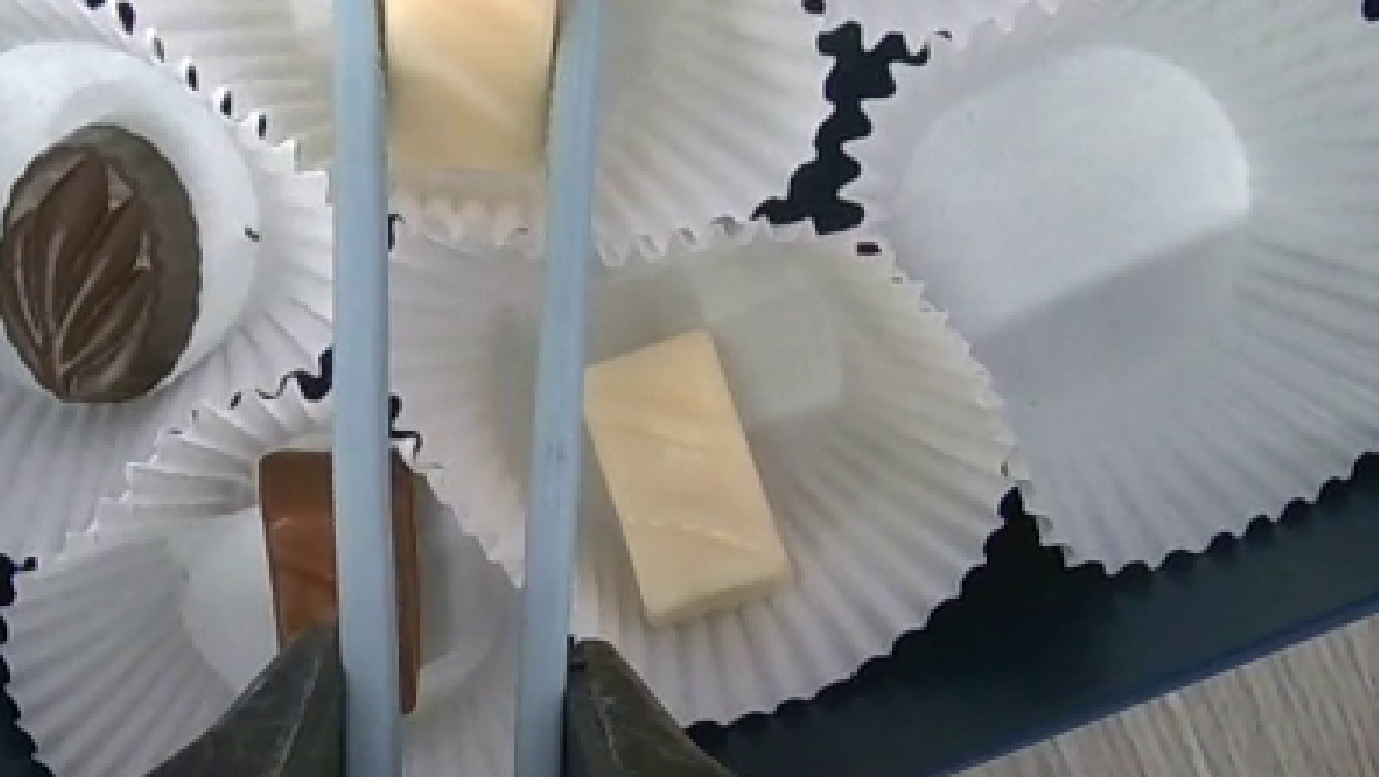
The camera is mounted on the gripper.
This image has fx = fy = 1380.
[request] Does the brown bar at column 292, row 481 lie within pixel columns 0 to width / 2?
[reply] Yes
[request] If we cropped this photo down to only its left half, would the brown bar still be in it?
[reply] Yes
